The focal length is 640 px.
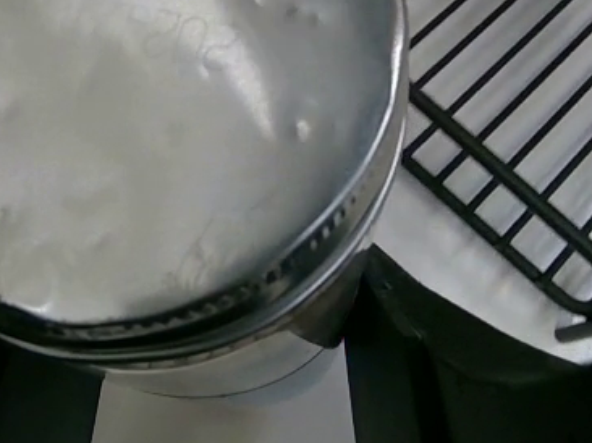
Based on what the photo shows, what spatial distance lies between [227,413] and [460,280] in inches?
3.36

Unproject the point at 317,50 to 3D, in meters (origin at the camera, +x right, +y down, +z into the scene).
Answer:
(0.002, -0.016, 0.058)

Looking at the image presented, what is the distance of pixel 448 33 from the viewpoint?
0.238 meters

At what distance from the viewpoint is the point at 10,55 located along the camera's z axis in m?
0.060

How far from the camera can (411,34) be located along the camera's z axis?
237 mm

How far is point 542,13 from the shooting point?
0.806 feet

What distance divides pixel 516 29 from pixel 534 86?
25 millimetres

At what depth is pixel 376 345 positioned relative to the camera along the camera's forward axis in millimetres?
106

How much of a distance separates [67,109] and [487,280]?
179 mm

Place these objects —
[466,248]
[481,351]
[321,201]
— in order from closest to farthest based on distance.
[321,201], [481,351], [466,248]

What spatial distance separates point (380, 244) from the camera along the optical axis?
21.3 centimetres

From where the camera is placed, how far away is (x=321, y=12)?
0.060 m

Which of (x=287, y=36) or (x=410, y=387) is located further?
(x=410, y=387)

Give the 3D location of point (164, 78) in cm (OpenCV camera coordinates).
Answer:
(-1.2, -1.3, 5.8)

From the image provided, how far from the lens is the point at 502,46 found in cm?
23.9

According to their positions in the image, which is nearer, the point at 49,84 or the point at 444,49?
the point at 49,84

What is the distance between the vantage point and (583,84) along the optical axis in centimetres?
23.8

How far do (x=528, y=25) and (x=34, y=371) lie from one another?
0.722 ft

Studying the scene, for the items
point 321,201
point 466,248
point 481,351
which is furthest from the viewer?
point 466,248

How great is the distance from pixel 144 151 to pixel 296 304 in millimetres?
21

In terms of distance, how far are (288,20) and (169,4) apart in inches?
0.48

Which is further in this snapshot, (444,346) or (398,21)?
(444,346)

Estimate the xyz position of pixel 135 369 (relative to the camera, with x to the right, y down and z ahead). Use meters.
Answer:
(-0.015, 0.014, 0.060)
